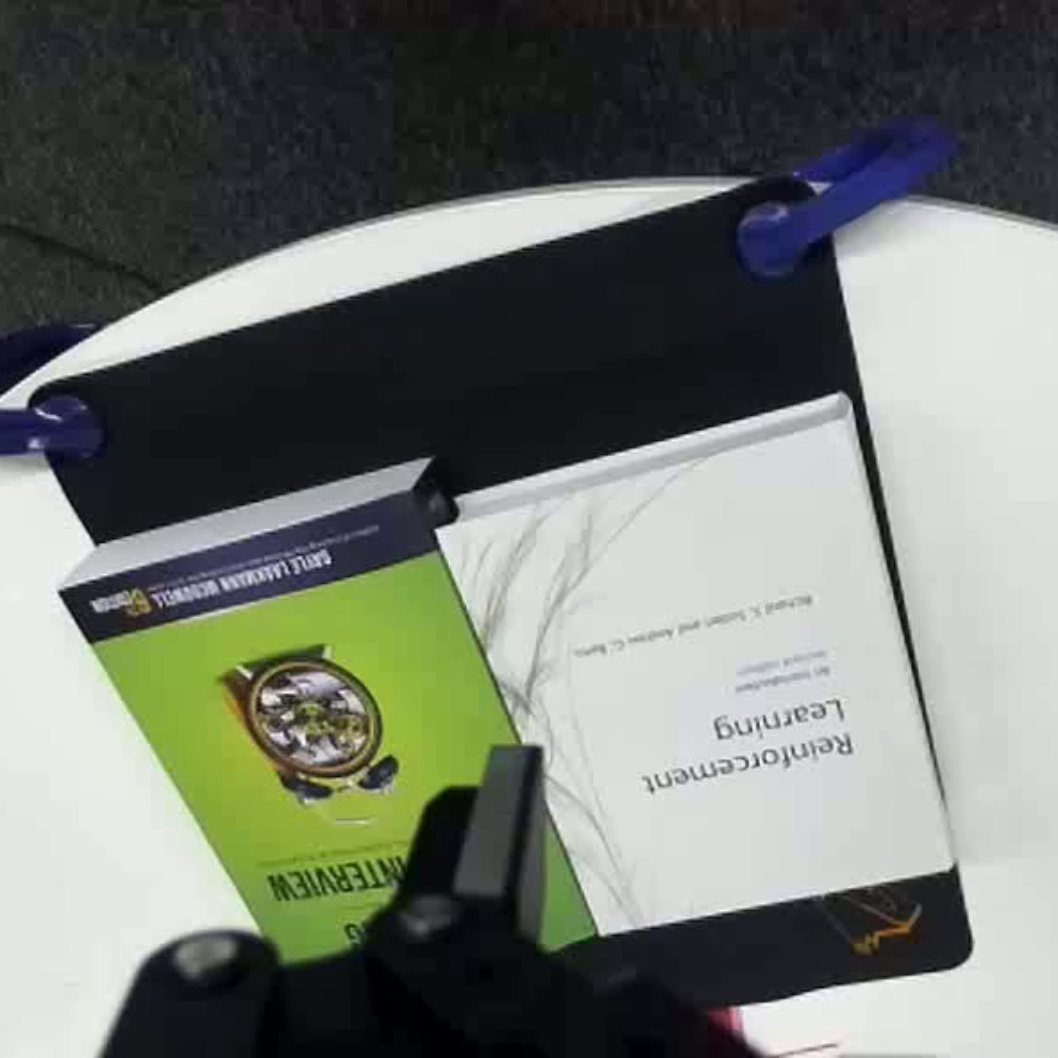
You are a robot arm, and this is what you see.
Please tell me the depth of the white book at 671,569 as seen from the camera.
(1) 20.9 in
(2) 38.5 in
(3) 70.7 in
1
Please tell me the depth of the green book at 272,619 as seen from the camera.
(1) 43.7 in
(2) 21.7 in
2
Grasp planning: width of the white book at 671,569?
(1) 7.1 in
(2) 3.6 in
1
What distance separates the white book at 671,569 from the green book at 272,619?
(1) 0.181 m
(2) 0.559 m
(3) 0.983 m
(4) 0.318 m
1
